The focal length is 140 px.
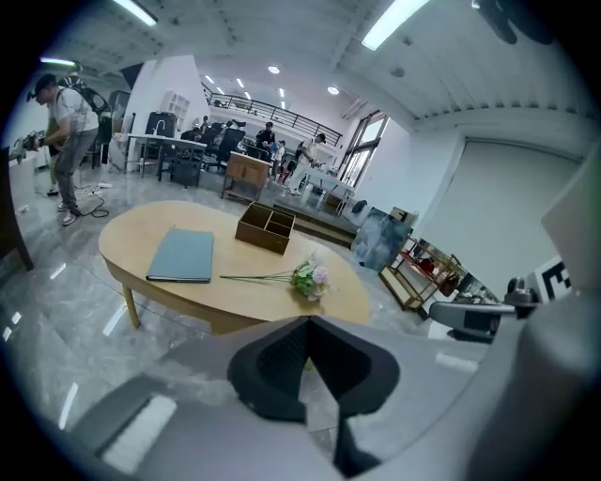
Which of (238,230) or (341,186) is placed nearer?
(238,230)

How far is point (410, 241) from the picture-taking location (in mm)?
1725

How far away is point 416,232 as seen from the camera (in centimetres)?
167.1

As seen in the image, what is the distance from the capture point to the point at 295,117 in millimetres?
4236

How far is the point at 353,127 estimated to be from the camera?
4.400 metres

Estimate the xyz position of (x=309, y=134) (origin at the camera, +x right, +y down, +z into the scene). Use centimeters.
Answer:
(22.0, -413.2, 457.1)

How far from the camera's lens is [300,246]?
636 mm

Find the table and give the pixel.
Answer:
(169, 291)

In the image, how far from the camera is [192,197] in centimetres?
165.6

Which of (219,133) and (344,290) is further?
(219,133)

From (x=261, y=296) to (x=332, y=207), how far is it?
3.802 meters

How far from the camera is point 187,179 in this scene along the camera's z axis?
2.021 metres

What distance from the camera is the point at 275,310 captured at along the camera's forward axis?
30.5 cm

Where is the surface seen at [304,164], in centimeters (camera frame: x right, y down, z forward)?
(2.6, -175.5, 289.3)

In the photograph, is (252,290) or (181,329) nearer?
(252,290)

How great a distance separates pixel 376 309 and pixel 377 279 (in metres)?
0.654

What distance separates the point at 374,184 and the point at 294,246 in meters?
3.004

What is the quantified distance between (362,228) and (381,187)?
1246mm
